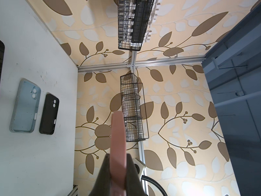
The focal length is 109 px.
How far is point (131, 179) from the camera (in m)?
0.065
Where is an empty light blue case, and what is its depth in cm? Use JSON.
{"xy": [25, 104], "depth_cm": 34.7}
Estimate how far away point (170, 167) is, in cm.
66.0
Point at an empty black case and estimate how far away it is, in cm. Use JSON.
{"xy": [49, 114], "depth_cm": 45.1}
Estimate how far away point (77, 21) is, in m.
0.503
